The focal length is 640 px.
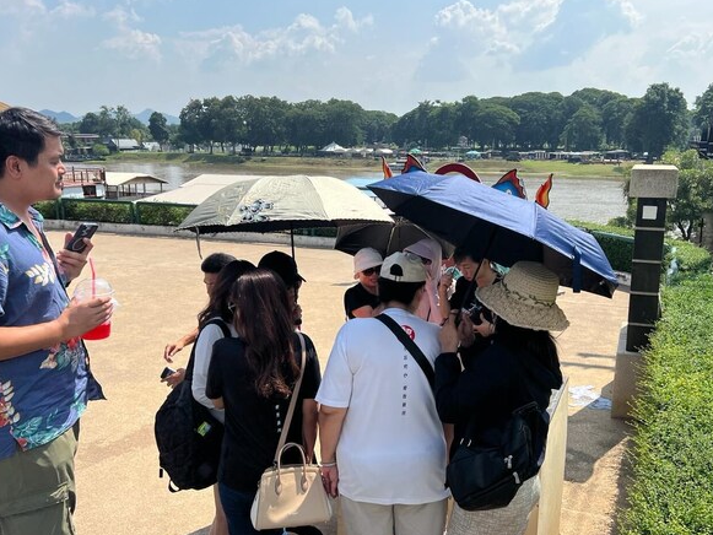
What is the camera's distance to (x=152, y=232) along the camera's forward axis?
18.5 meters

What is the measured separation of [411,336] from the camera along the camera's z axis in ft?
7.11

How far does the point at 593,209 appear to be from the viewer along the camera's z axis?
36977 millimetres

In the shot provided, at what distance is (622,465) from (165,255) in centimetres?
1199

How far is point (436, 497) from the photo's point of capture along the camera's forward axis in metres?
2.22

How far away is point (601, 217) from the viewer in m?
32.7

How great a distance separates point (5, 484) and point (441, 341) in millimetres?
1448

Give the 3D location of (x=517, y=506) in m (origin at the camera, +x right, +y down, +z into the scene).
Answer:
(0.56, 0.83, 2.16)

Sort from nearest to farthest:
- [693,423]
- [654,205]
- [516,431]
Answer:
[516,431] → [693,423] → [654,205]

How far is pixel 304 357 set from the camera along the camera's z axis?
2.41 metres

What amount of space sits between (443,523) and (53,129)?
6.22ft

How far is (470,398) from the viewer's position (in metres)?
2.00

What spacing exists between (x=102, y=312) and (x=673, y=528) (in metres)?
2.17

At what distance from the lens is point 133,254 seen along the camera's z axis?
1478 cm

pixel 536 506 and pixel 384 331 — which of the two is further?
pixel 536 506

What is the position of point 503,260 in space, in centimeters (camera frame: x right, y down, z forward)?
(70, -3, 299)

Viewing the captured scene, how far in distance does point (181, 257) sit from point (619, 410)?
1111 cm

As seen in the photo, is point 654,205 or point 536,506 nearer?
point 536,506

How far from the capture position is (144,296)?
33.9ft

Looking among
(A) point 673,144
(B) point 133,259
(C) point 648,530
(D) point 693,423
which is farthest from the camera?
(A) point 673,144

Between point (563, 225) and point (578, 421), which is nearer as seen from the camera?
point (563, 225)

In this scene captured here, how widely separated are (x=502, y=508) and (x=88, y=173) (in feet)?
119

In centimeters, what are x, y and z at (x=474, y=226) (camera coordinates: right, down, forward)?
(57, -20, 304)
